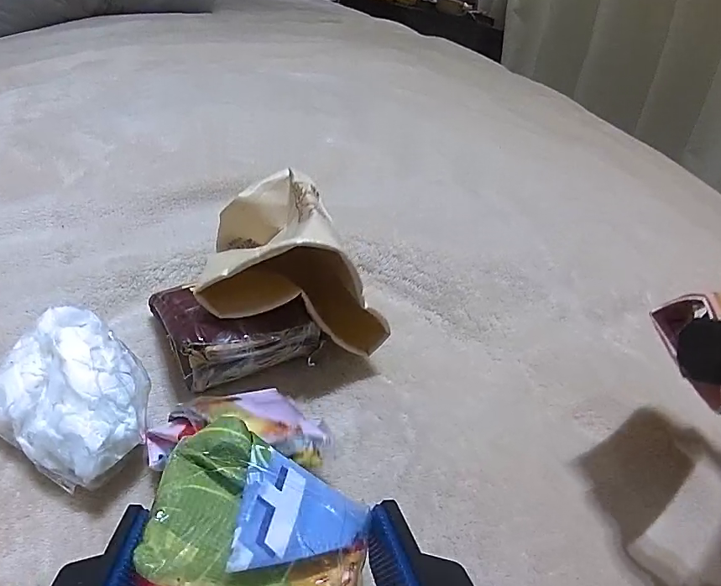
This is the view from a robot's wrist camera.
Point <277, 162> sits 34.0 cm from the camera.
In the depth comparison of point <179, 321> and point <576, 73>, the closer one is point <179, 321>.
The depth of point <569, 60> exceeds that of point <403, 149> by 125.1 cm.
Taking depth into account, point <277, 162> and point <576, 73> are 174.3 cm apart.
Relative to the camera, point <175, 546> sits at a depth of 8.7 cm.
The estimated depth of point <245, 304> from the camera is 18.1 cm.
